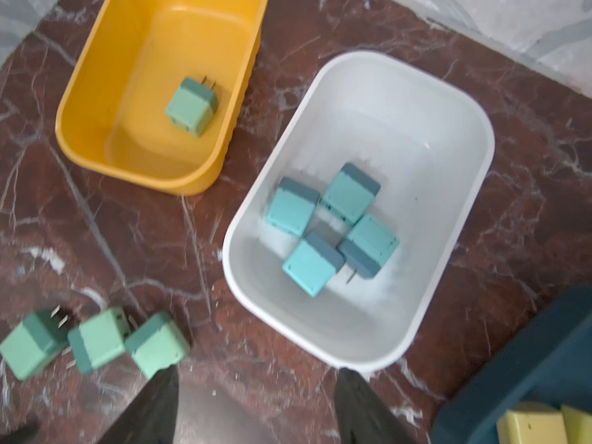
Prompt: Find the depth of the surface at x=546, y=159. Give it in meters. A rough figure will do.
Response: The distance from the camera to the surface at x=546, y=159 is 0.34 meters.

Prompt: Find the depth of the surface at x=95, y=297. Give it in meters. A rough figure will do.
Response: The distance from the camera to the surface at x=95, y=297 is 0.27 meters.

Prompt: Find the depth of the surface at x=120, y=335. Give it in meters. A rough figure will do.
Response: The distance from the camera to the surface at x=120, y=335 is 0.24 meters.

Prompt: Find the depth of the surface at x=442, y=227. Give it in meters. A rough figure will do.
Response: The distance from the camera to the surface at x=442, y=227 is 0.27 meters.

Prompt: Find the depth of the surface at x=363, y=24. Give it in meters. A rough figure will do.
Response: The distance from the camera to the surface at x=363, y=24 is 0.36 meters.

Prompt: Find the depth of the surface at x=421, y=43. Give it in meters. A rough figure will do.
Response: The distance from the camera to the surface at x=421, y=43 is 0.36 meters.

